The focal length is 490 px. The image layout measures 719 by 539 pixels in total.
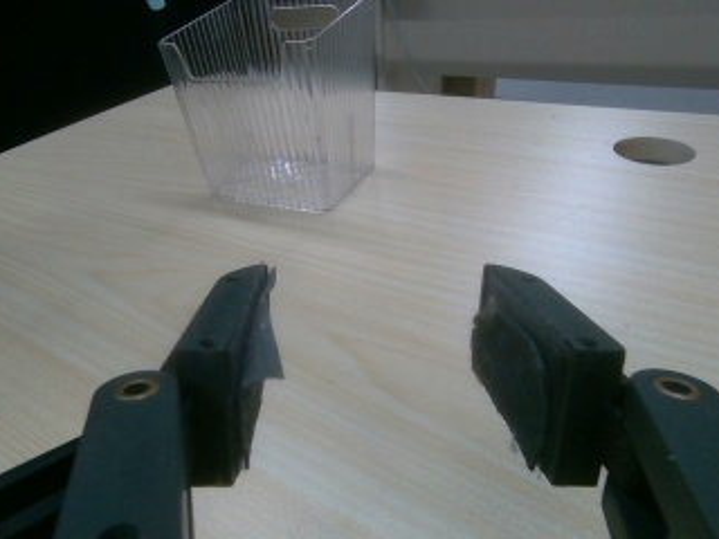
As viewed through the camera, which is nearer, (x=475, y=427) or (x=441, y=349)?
(x=475, y=427)

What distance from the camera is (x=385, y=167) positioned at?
0.36m

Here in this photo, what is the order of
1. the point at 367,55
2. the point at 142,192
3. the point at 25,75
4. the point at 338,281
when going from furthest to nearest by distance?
the point at 25,75 → the point at 142,192 → the point at 367,55 → the point at 338,281

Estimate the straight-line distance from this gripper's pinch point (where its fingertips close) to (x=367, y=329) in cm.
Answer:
11.6

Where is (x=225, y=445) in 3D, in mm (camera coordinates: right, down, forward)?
(-20, 26, 72)

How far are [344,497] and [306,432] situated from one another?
0.03 meters

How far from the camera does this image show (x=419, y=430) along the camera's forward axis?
18.2 centimetres

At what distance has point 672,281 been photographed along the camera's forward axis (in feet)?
0.78

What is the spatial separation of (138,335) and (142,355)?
0.02 m

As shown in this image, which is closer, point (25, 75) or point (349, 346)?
point (349, 346)

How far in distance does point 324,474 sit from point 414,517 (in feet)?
0.11

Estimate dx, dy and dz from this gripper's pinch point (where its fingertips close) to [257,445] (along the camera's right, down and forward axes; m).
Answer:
(-0.040, 0.060, 0.068)

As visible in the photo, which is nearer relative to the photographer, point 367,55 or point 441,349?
point 441,349

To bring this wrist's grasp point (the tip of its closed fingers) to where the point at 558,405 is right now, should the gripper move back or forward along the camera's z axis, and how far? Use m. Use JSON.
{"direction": "back", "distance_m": 0.039}

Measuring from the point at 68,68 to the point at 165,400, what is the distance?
899 millimetres

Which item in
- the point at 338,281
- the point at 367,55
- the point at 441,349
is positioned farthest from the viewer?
the point at 367,55

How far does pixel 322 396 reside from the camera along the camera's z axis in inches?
7.77

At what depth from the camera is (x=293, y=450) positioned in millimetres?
178

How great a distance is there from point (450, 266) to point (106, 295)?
0.19 metres

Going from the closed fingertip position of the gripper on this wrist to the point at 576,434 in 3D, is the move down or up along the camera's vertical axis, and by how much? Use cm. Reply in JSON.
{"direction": "down", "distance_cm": 1.8}

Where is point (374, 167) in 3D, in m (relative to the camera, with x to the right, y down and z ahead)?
(0.010, -0.076, 0.366)

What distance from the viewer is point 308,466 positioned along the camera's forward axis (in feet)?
0.57

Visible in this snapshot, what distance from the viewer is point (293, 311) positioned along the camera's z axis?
0.24 meters

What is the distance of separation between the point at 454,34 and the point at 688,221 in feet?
5.33

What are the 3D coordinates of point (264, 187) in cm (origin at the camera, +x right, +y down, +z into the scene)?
(-6.4, -5.4, 32.0)

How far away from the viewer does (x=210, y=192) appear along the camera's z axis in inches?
13.53

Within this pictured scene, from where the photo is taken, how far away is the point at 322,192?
12.02 inches
